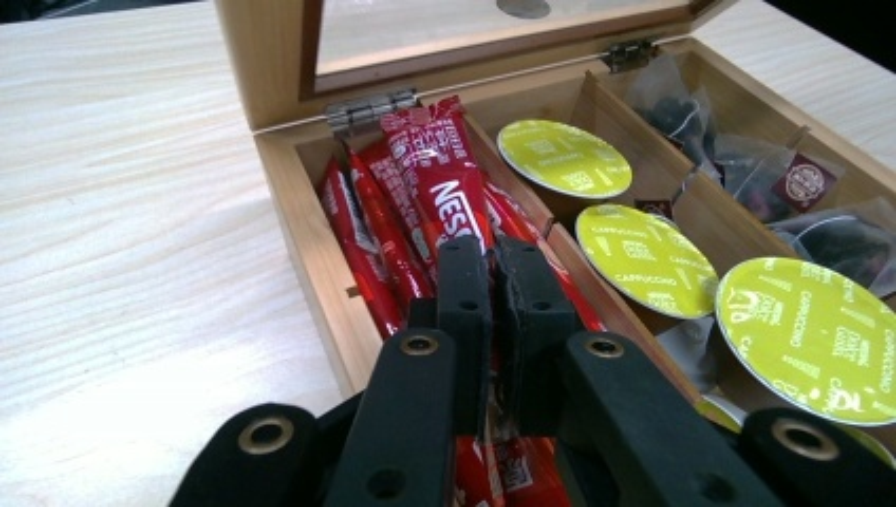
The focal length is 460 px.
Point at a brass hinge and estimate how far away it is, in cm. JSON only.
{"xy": [353, 115], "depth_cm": 17.5}
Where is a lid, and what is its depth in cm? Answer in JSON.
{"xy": [434, 55], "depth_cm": 16.7}
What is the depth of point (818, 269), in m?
0.14
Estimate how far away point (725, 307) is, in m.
0.14
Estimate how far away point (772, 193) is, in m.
0.19
